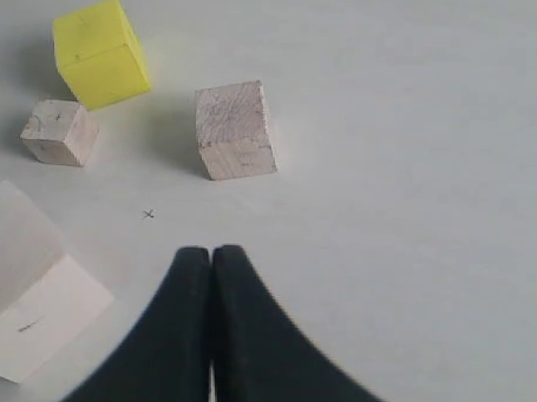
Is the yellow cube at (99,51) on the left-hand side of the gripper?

Yes.

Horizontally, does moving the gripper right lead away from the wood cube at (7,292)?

Yes.

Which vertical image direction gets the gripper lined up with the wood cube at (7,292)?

Down.

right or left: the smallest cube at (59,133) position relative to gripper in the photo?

Left.

